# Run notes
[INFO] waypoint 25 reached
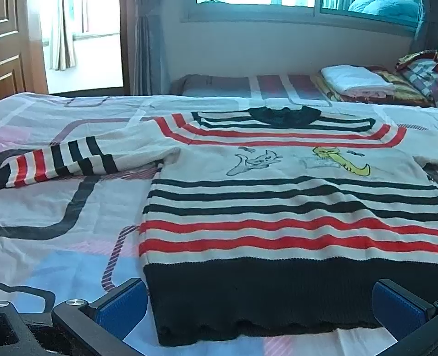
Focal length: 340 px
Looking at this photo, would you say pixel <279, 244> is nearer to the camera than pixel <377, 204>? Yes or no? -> yes
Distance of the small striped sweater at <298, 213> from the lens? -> 16.8 inches
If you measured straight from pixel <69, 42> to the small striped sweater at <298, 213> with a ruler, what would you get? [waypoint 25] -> 148.2 inches
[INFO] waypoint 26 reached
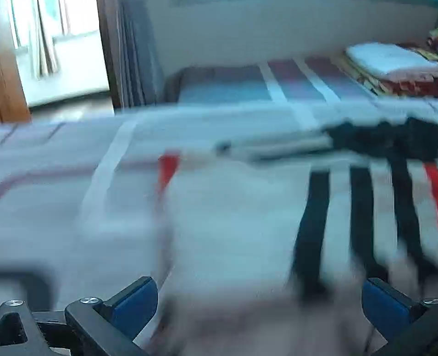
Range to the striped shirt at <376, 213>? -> 9.2 inches
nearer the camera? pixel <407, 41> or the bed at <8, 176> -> the bed at <8, 176>
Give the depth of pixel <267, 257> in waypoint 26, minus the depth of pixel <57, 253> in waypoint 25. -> -6.1 inches
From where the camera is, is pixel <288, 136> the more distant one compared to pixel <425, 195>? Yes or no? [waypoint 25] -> yes
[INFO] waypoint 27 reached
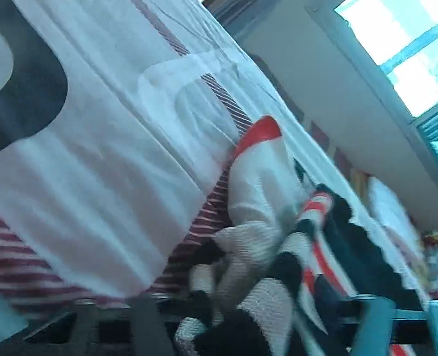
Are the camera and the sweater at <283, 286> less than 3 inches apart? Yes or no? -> no
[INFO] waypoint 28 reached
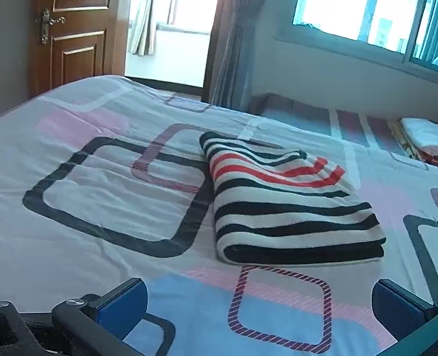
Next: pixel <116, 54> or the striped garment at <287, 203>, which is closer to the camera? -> the striped garment at <287, 203>
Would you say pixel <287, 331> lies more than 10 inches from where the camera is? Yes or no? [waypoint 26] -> no
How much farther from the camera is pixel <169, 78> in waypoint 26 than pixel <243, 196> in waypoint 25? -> 52.1 inches
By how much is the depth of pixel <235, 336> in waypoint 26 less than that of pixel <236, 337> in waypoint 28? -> 5.1 inches
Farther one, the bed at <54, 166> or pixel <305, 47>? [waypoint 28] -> pixel <305, 47>
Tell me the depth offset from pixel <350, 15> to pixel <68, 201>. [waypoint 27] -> -60.1 inches
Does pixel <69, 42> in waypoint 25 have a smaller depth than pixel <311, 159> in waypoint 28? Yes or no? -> no
